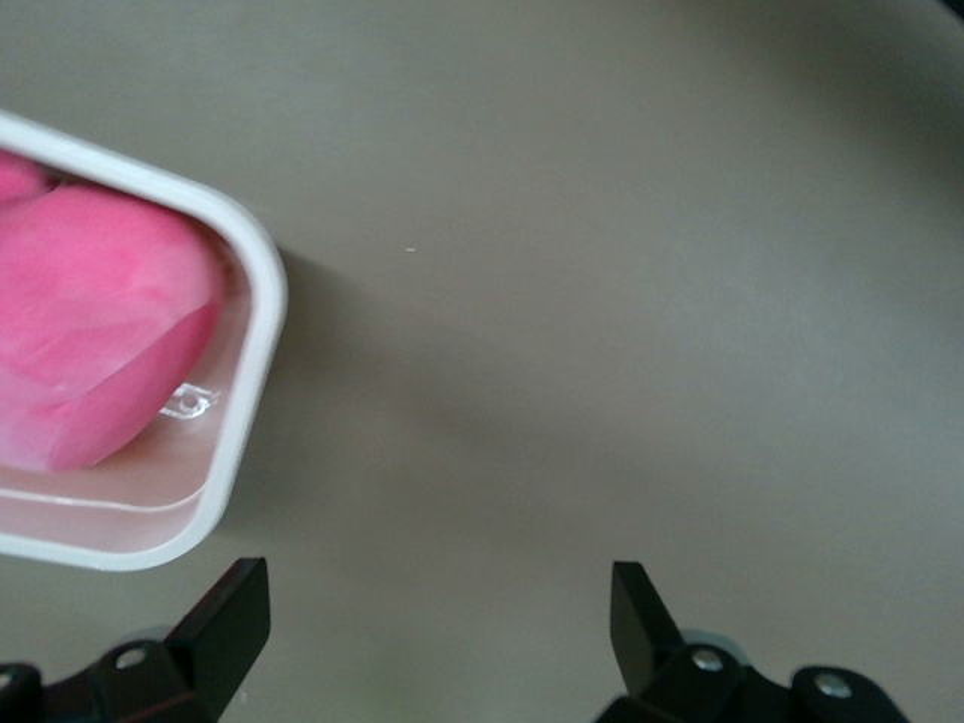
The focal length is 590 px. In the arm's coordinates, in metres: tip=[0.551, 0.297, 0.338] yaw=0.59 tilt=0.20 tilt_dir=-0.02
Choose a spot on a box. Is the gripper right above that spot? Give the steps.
Box: at (128, 512)
Going straight down, the gripper lands at: (401, 344)
Error right in the picture ≈ -0.204 m
Error up in the picture ≈ -0.104 m
Picture right, in the arm's axes = (cos(yaw), sin(yaw)) = (cos(0.59), sin(0.59)) = (0.831, 0.556)
Picture up, in the arm's axes = (-sin(yaw), cos(yaw)) = (-0.556, 0.831)
Move = error right * picture right + error up * picture up = -0.204 * (0.831, 0.556) + (-0.104) * (-0.556, 0.831) = (-0.112, -0.200) m
Goal = tip + move = (0.551, 0.297) + (-0.112, -0.200) = (0.439, 0.097) m
Length of the move = sqrt((-0.112)^2 + (-0.200)^2) = 0.229 m
Lined up (within 0.02 m)? 0.229 >= 0.02, so no
